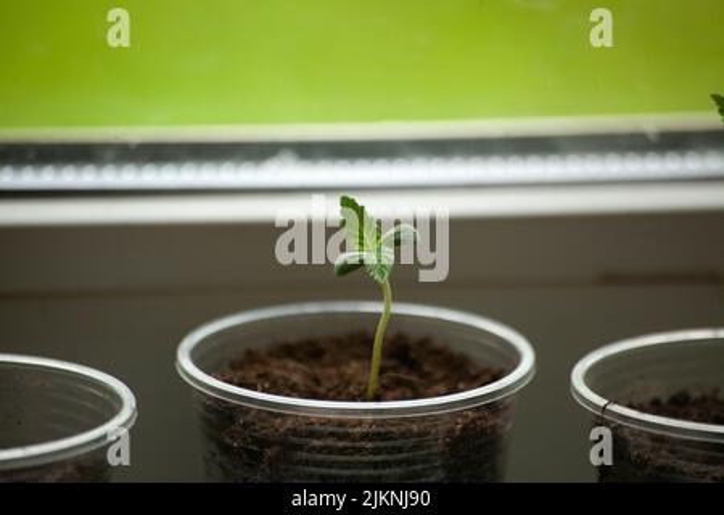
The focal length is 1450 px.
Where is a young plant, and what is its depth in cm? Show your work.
Location: (374, 264)
Edges: (362, 206), (374, 398)
Size in the image = sqrt((374 - 362)^2 + (398 - 206)^2) = 192 px
Actual size: about 4.1 cm
Depth = focal length * actual size / size in the image = 1450 * 4.1 / 192 = 31.0 cm
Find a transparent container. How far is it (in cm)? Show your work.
Location: (354, 425)
Edges: (197, 399), (512, 406)
Size in the image = sqrt((512 - 197)^2 + (406 - 399)^2) = 315 px
Actual size: about 6.6 cm
Depth = focal length * actual size / size in the image = 1450 * 6.6 / 315 = 30.4 cm
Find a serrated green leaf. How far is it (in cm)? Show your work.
Location: (359, 226)
Edges: (345, 195), (370, 251)
Size in the image = sqrt((370 - 345)^2 + (251 - 195)^2) = 61 px
Actual size: about 1.3 cm
Depth = focal length * actual size / size in the image = 1450 * 1.3 / 61 = 30.9 cm
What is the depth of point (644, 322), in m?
0.365
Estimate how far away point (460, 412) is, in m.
0.305
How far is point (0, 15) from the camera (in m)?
0.317
